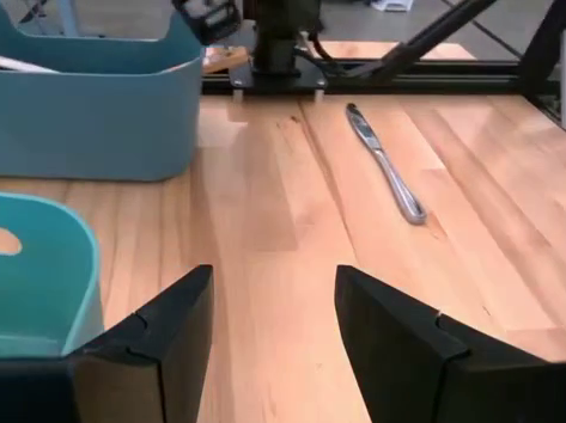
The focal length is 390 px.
[request] Say how far the tool tip is from the teal bin seen at (x=96, y=121). [inches] Just the number.
[reply] 10.2
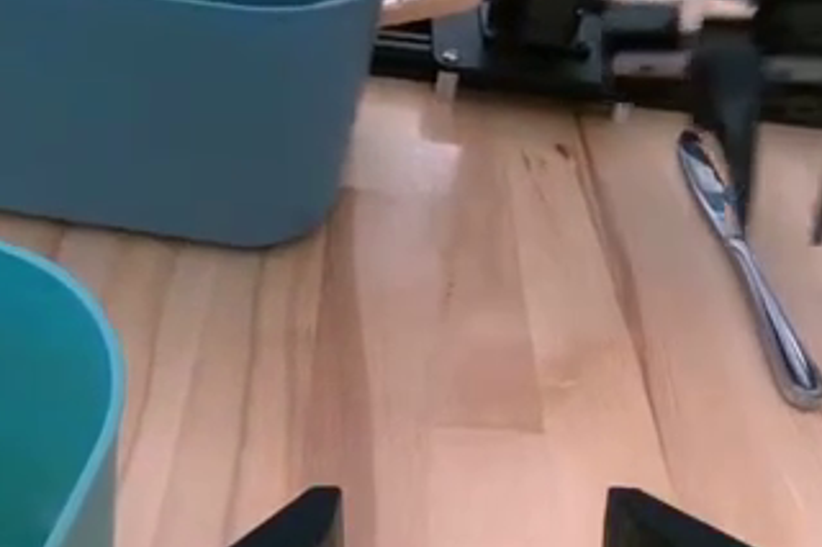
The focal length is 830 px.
[request] Say how far the tool tip is from the silver knife seen at (x=797, y=376). [inches] Just the number.
[reply] 11.5
